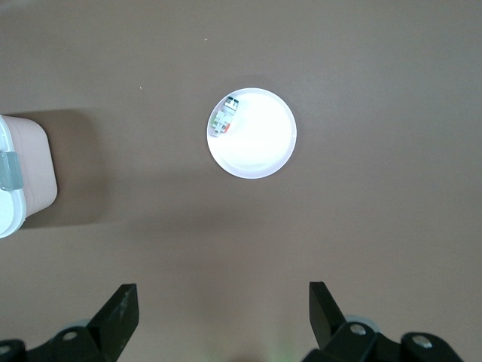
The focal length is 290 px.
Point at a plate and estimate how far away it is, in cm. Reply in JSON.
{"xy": [257, 145], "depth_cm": 61.6}
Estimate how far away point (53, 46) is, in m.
0.601
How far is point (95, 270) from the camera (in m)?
0.685
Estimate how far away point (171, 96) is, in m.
0.610
